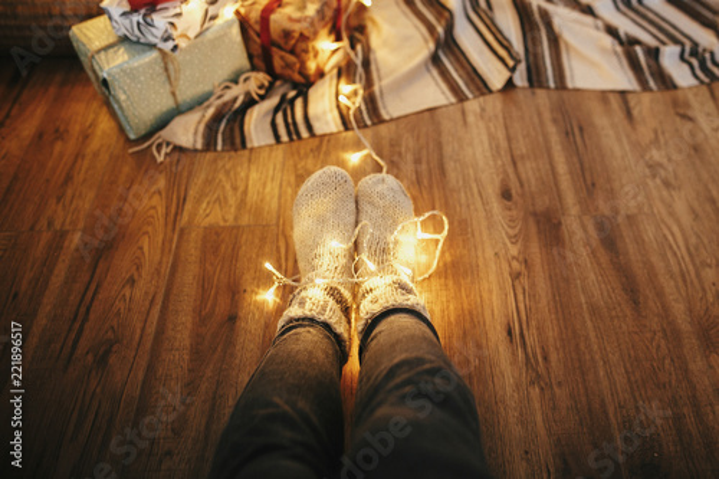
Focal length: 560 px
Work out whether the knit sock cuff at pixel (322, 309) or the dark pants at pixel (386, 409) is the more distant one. the knit sock cuff
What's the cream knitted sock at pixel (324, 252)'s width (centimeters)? roughly 8.9 cm
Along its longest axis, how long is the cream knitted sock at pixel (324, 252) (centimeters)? roughly 30.2 cm
